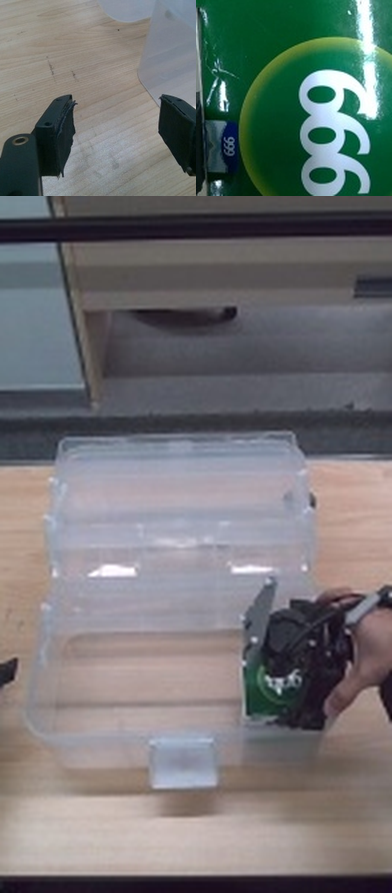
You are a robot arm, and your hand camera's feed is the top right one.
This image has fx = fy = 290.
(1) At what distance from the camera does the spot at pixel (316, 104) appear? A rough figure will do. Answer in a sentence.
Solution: Relative to the camera, the spot at pixel (316, 104) sits at a depth of 8 cm.
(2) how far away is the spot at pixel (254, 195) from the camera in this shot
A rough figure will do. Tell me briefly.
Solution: The depth of the spot at pixel (254, 195) is 8 cm.
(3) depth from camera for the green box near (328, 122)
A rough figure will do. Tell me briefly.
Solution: The green box near (328, 122) sits 8 cm from the camera.
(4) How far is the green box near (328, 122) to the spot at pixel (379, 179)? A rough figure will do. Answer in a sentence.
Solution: The distance of the green box near (328, 122) from the spot at pixel (379, 179) is about 2 cm.
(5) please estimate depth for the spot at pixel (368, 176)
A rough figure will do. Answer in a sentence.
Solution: The camera sees the spot at pixel (368, 176) at a depth of 8 cm.
